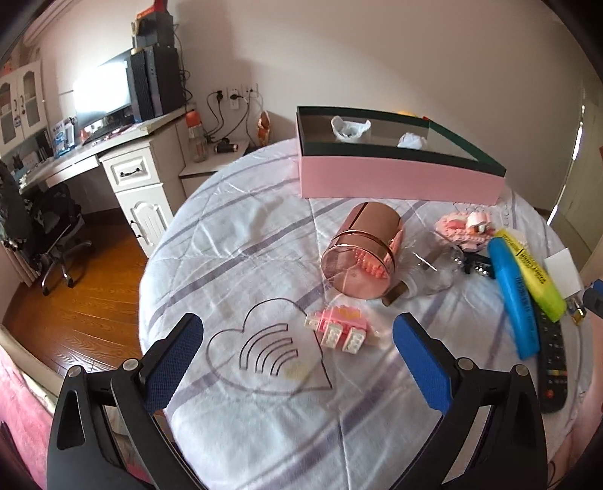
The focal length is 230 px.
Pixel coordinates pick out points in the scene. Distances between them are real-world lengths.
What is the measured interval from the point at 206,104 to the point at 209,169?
46.1 cm

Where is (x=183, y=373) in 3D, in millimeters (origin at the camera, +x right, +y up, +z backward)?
(-48, -54, -81)

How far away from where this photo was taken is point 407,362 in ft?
0.278

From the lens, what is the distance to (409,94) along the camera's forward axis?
102.8cm

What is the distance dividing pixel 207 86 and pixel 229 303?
1.337 meters

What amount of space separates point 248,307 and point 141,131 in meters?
0.903

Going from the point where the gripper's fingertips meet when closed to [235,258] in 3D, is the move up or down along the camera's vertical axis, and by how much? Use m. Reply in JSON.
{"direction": "up", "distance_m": 0.027}

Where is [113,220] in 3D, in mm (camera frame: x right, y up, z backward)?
(-1479, 224, -1443)

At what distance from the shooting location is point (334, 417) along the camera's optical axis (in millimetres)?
89

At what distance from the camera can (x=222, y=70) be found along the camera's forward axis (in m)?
0.937

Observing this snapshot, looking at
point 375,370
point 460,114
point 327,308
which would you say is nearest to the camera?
point 375,370

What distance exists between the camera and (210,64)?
90.1cm

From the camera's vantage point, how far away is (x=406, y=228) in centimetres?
19.5

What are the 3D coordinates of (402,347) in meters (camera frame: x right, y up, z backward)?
(0.049, -0.046, -0.092)

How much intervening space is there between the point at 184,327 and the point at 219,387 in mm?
41

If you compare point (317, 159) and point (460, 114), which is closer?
point (317, 159)

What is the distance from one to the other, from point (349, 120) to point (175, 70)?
1.055 m

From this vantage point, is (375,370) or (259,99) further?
(259,99)

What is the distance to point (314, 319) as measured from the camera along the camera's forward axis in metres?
0.124

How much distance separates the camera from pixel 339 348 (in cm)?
11.6

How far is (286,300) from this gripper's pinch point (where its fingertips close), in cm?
1.3

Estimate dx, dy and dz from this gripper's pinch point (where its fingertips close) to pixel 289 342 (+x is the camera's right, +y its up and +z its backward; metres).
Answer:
(-0.003, -0.017, 0.010)

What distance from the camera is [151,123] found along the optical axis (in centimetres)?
67.9

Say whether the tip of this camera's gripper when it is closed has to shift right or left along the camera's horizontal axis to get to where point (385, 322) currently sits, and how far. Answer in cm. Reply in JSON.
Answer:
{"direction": "right", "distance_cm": 5.4}

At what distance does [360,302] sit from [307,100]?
4.175 feet

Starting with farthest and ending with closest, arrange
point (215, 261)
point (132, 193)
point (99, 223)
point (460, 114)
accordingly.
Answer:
point (99, 223), point (460, 114), point (132, 193), point (215, 261)

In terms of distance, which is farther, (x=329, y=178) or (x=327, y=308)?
(x=329, y=178)
